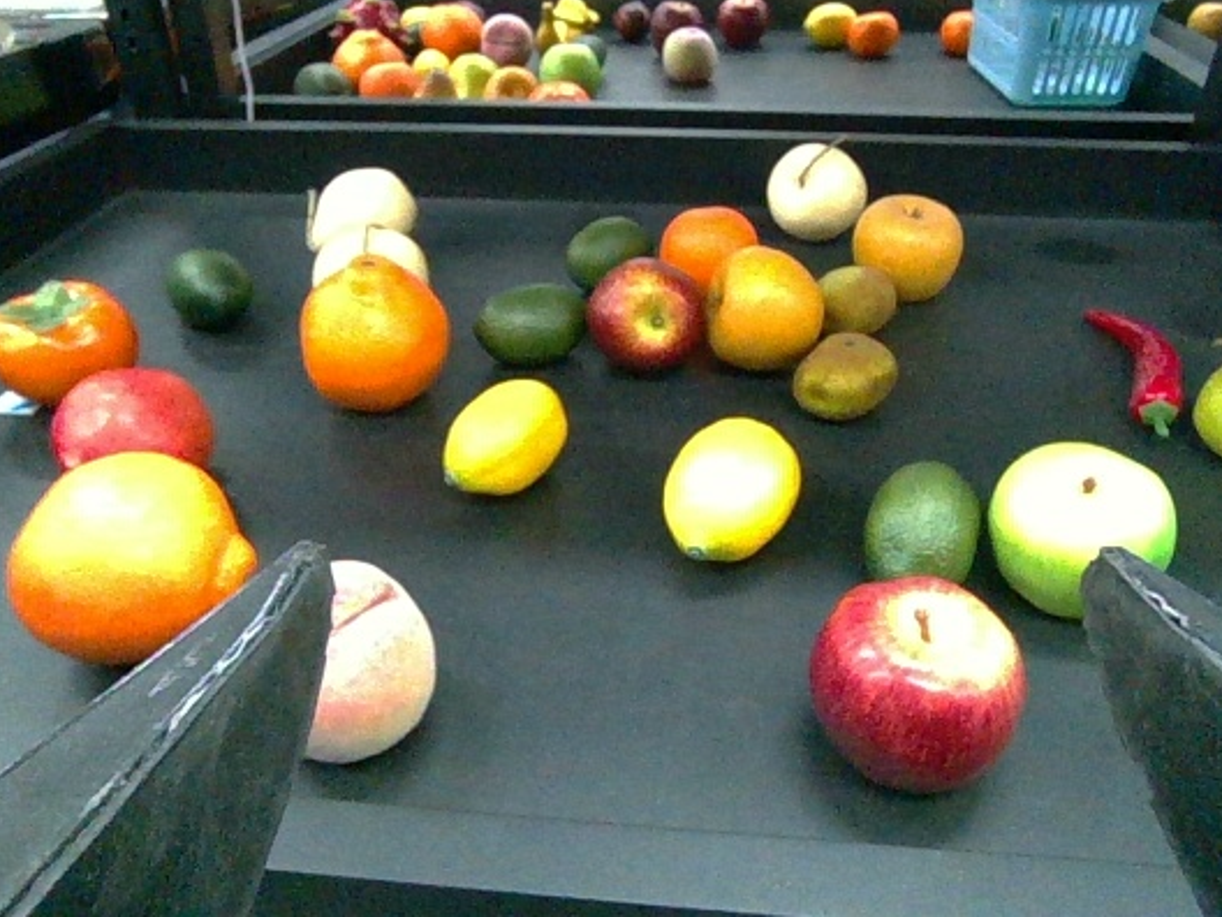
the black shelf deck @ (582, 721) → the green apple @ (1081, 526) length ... 25.0 cm.
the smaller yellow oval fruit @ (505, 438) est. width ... 8.2 cm.
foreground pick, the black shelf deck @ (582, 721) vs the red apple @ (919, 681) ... The red apple.
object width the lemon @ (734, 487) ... 8.7 cm.
